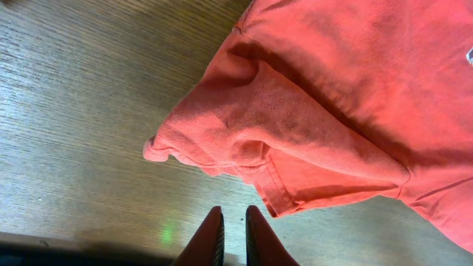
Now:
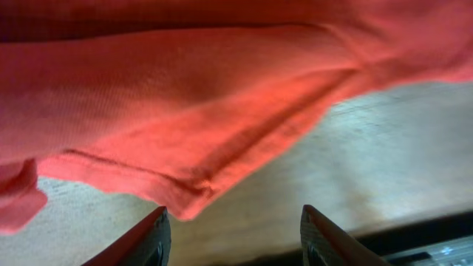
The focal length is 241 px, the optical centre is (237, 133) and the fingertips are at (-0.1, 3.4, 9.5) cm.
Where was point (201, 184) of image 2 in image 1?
[300, 201]
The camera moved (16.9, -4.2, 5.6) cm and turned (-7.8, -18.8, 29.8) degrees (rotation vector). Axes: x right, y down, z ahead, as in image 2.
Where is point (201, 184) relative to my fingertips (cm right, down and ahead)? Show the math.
Same point in image 1: (300, 201)
Lens distortion: small
With the camera's turn undone = (300, 201) rotated by (7.8, 18.8, -29.8) degrees = (413, 108)
Disparity in x = 413 − 201 = 212 px
Pixels from centre = 413 − 237 = 176 px
Depth = (focal length × move right − pixels from centre × move ahead) / disparity = (241 × 16.9 − 176 × 5.6) / 212 = (4072.9 − 985.6) / 212 = 3087.3 / 212 = 14.6 cm
Right of the camera = (x − centre x) × depth / focal length = (201 − 237) × 14.6 / 241 = -2.2 cm
Down from the camera = (y − centre y) × depth / focal length = (184 − 133) × 14.6 / 241 = 3.1 cm
Offset = (right, down, depth) − fingertips = (-2.2, 3.1, 14.6) − (-0.1, 3.4, 9.5) = (-2.1, -0.3, 5.1) cm
Between the fingers? no
